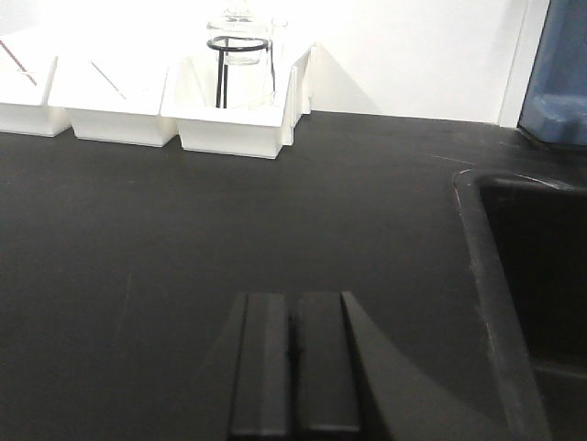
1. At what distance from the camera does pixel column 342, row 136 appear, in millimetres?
665 millimetres
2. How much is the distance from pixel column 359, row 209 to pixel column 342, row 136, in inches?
8.3 inches
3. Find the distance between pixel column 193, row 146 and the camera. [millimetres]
605 millimetres
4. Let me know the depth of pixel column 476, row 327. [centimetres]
33.4 centimetres
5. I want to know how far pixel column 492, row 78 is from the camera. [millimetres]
684 millimetres
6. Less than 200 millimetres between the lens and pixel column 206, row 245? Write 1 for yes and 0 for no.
0
